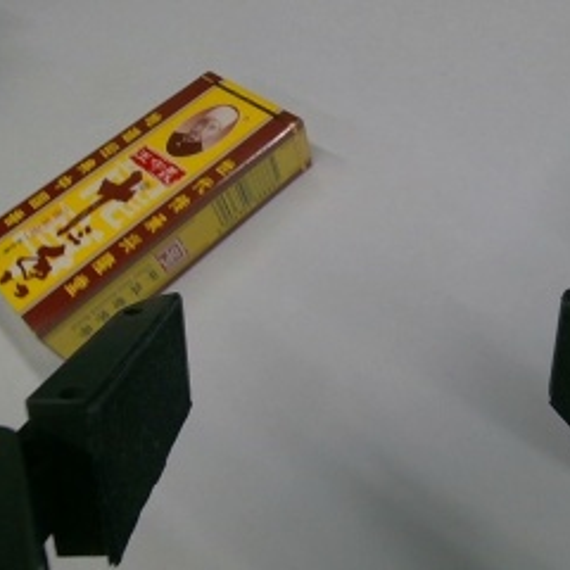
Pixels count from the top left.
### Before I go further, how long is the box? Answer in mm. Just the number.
119

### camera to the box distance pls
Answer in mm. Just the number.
181

